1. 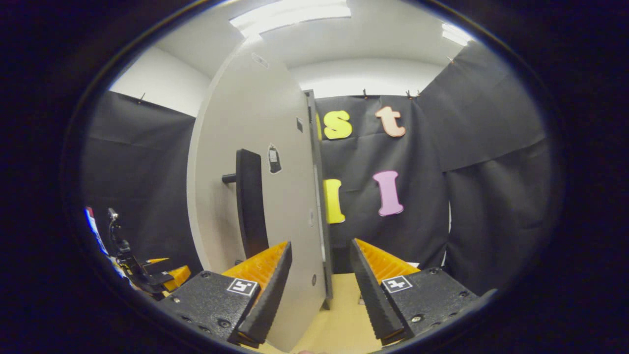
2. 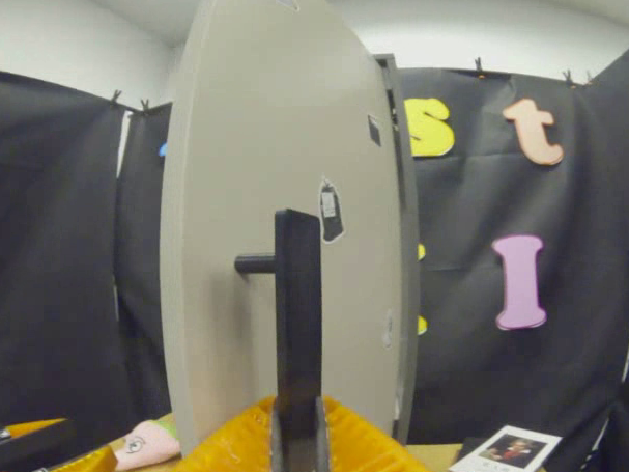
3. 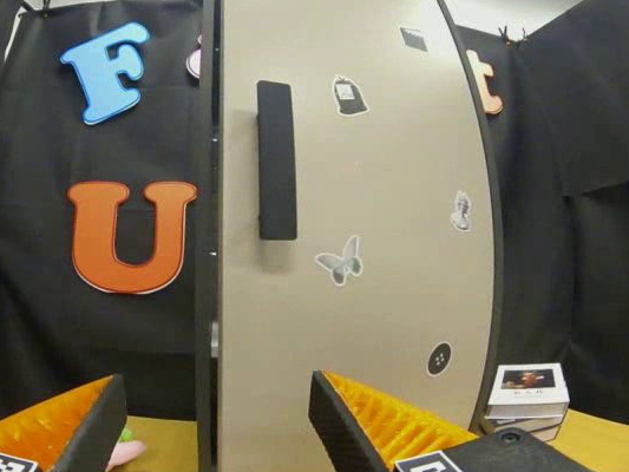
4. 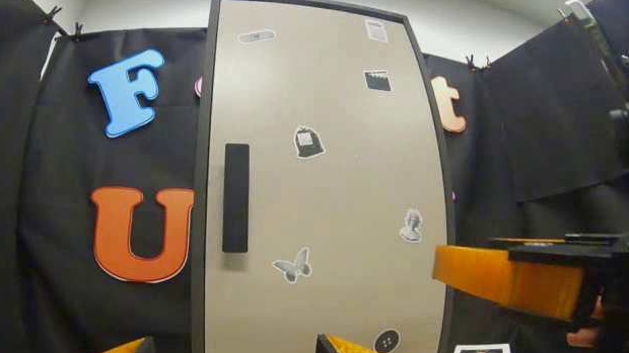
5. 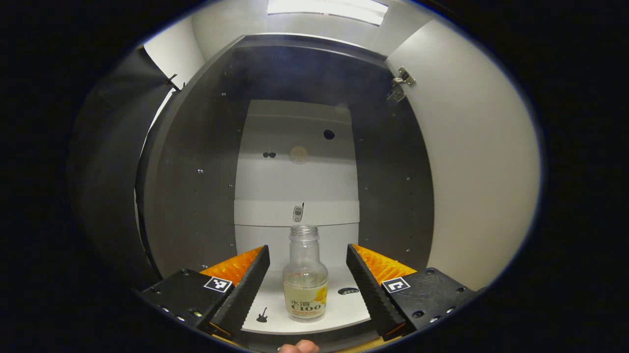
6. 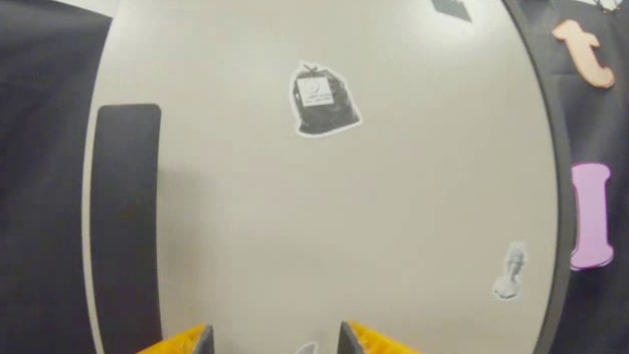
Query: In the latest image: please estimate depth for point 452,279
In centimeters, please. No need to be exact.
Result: about 19cm
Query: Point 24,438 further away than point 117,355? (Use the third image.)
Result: no
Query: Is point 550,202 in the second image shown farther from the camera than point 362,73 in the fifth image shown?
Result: yes
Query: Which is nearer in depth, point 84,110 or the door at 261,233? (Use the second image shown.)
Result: the door at 261,233
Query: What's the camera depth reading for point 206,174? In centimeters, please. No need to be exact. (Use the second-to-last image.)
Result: about 19cm
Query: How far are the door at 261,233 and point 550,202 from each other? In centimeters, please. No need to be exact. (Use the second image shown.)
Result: about 91cm
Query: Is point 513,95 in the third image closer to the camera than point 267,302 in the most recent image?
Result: no
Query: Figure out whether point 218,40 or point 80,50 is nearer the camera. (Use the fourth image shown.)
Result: point 218,40
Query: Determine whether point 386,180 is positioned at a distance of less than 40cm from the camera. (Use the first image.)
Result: no
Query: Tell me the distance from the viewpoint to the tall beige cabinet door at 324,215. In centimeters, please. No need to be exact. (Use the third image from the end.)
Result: about 40cm
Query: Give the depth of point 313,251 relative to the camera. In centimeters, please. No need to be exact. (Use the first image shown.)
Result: about 33cm
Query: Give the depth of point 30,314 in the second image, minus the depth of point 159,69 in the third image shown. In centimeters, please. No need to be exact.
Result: -29cm
